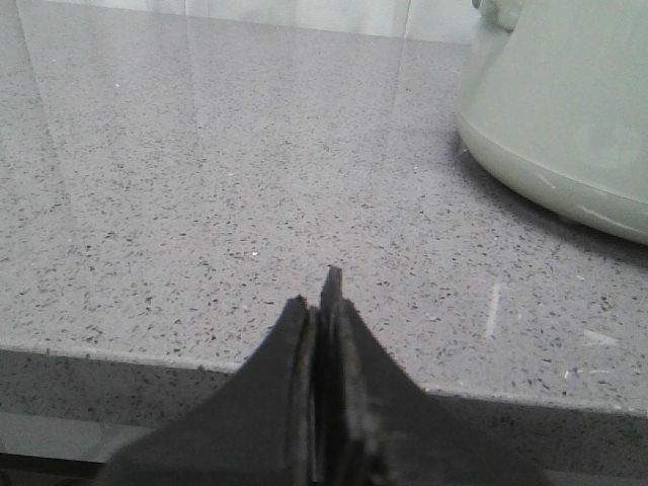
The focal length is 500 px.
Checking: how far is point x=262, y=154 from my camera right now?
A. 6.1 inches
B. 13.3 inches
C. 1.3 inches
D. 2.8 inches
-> B.
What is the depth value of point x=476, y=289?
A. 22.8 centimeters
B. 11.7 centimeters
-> A.
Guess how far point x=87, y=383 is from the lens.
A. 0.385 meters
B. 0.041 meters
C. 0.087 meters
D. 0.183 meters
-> D.
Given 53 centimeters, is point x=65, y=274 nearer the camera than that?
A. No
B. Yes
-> B.
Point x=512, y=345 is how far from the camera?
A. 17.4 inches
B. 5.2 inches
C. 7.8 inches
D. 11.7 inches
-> C.
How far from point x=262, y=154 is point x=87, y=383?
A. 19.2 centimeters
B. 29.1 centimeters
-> A.
